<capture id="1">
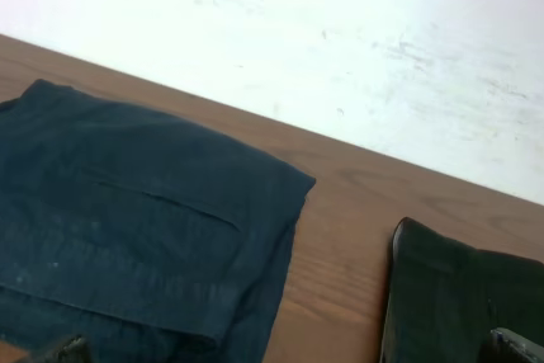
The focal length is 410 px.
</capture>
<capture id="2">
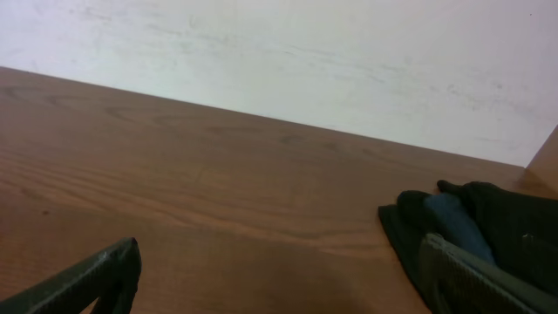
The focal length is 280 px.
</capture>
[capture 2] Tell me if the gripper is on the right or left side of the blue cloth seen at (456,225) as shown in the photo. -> left
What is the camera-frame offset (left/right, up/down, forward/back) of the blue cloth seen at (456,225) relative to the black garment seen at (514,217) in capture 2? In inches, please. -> left 3.7 inches / down 0.2 inches / back 0.8 inches
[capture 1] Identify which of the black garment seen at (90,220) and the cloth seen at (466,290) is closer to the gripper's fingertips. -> the black garment
